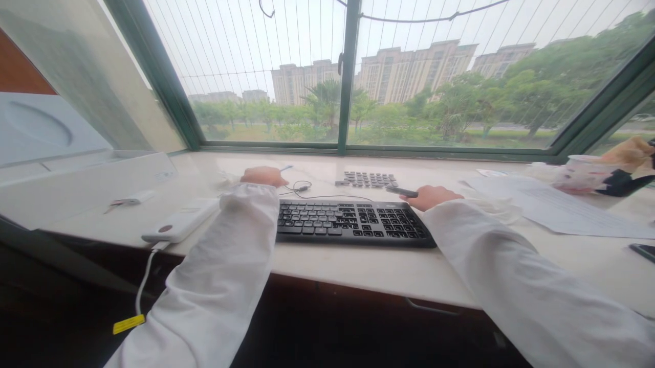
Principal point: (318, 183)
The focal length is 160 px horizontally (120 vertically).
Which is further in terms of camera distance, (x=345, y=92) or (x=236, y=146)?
(x=236, y=146)

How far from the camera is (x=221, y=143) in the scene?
3.422ft

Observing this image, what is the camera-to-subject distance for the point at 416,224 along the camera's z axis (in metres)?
0.32

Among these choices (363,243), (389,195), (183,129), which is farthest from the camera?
(183,129)

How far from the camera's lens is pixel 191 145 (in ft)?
3.32

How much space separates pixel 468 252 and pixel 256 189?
1.106ft

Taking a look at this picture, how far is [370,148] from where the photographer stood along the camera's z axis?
0.83m

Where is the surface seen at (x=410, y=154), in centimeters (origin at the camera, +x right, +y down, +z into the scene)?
(47.2, -19.5, 81.5)

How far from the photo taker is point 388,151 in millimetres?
830

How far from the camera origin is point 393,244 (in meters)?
0.28

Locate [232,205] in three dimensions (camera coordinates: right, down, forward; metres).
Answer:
(-0.135, 0.045, 0.247)

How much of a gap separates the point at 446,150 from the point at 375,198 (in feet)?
2.16

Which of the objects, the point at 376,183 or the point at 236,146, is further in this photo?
the point at 236,146

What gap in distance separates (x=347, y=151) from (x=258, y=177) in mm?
639

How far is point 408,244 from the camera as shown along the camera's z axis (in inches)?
11.02

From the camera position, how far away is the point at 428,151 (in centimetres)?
80.6

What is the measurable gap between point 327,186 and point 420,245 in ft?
1.00

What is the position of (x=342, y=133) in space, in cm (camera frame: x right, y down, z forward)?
(11.3, -32.1, 77.6)

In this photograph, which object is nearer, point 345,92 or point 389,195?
point 389,195

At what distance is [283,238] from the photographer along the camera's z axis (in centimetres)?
29.4

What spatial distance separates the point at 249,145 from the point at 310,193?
77.9 cm

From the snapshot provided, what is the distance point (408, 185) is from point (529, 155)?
741 mm

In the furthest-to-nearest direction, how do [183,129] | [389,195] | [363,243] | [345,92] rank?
[183,129] > [345,92] > [389,195] > [363,243]
